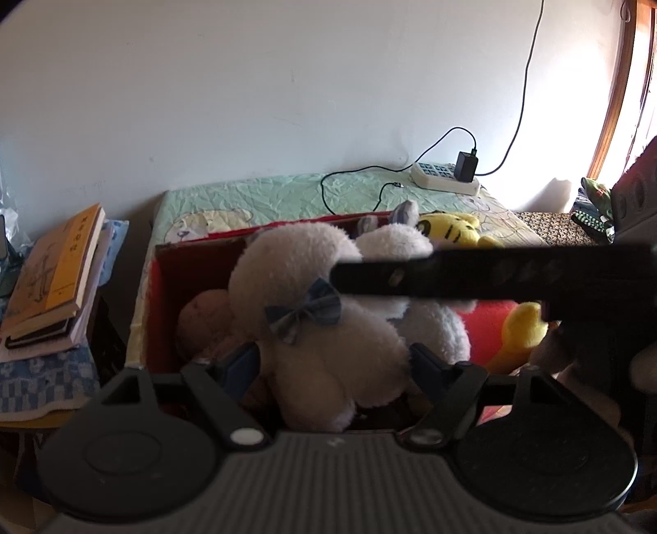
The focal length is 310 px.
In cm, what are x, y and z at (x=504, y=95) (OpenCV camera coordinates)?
(48.7, -52.1, 68.9)

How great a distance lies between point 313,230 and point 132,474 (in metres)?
0.134

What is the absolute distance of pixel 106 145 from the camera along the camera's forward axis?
0.434 meters

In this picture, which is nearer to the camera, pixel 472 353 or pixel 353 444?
pixel 353 444

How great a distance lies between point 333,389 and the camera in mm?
134

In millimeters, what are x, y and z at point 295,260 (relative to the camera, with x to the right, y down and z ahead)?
(-21, -6, 149)

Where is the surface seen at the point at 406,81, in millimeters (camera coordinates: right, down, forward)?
(156, -440, 589)

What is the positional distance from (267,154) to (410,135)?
353 millimetres

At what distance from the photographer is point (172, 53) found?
0.385 meters

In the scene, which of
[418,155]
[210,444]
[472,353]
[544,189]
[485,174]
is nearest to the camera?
[210,444]

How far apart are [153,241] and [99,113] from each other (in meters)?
0.306

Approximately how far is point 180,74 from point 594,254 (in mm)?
626

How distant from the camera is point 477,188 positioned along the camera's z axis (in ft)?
2.175

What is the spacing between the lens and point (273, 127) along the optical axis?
0.567m

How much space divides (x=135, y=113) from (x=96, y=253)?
0.902 feet

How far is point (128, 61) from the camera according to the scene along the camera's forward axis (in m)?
0.353

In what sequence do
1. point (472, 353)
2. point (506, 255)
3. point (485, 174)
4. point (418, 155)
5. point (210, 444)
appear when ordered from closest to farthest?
point (210, 444), point (506, 255), point (472, 353), point (418, 155), point (485, 174)

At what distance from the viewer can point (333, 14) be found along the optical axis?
439 millimetres

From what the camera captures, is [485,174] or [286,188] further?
[485,174]

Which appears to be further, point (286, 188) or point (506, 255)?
point (286, 188)

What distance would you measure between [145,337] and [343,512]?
16.1 centimetres

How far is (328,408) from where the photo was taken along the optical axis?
13.0 centimetres

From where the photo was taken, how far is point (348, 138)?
64.3cm
